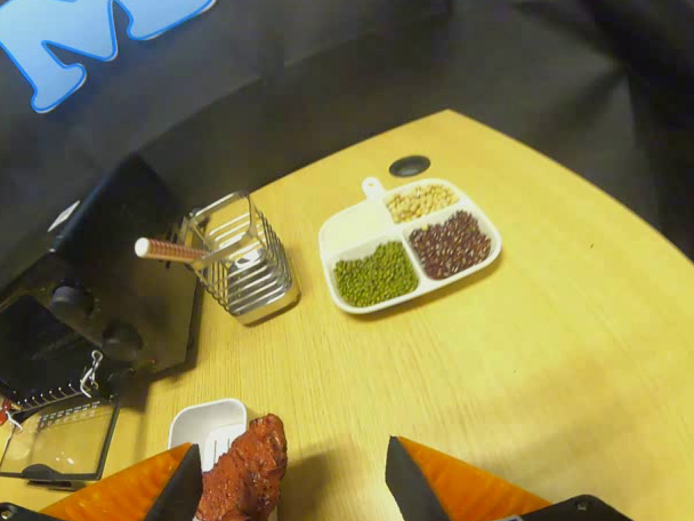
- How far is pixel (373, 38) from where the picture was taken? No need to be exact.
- 0.45 m
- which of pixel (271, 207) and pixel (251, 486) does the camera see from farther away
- Pixel (271, 207)
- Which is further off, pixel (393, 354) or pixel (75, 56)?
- Pixel (75, 56)
